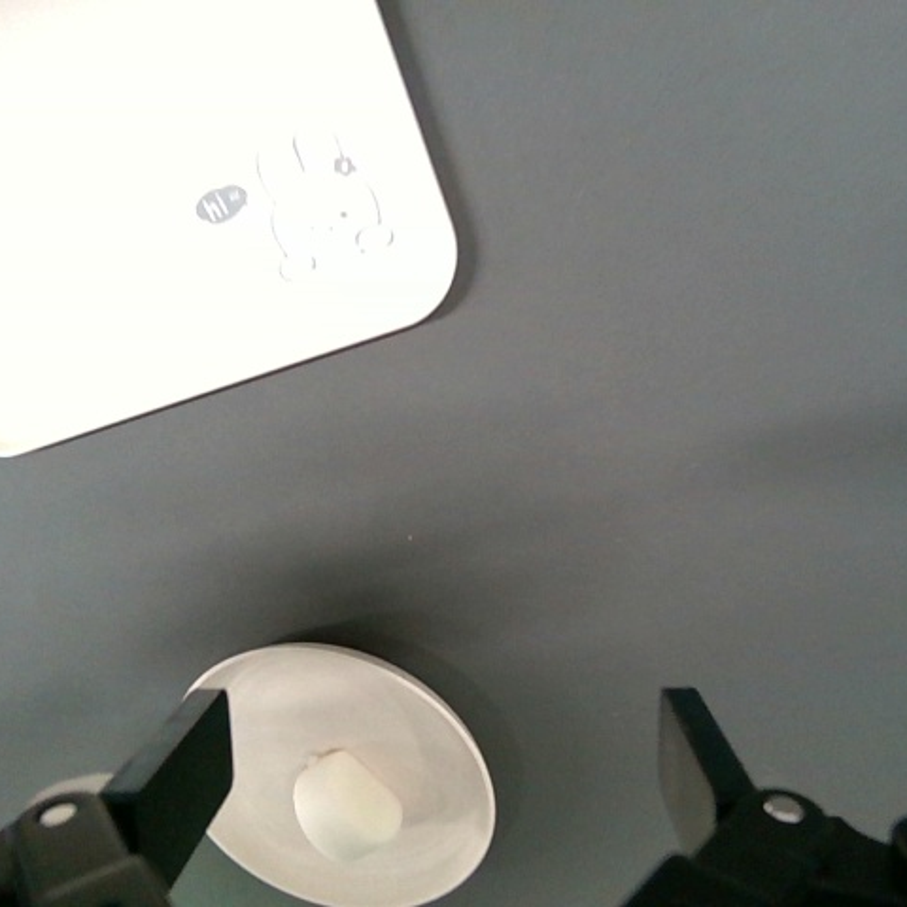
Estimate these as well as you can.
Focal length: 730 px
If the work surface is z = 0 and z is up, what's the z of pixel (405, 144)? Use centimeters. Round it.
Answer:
0
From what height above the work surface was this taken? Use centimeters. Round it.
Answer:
34
